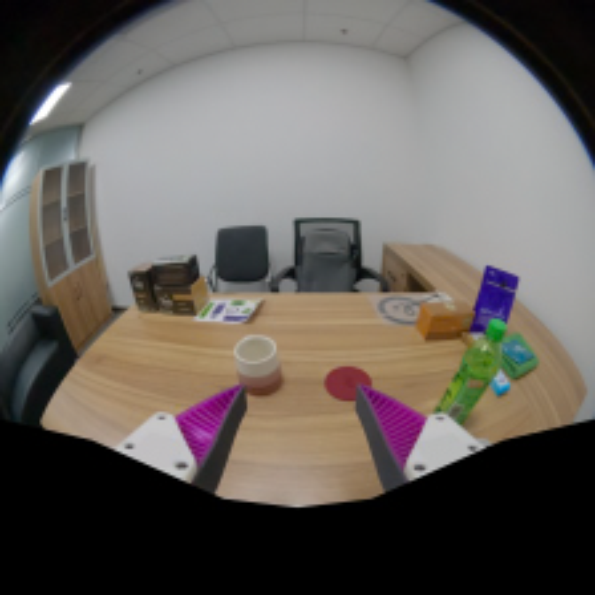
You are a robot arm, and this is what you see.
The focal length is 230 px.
camera-nearest of point (280,195) and point (192,293)	Point (192,293).
camera-nearest of point (112,232) and point (391,333)	Point (391,333).
point (229,221) depth	5.5 ft.
distance camera to point (383,142)	4.5 ft.
range to point (211,229)	5.5 ft.
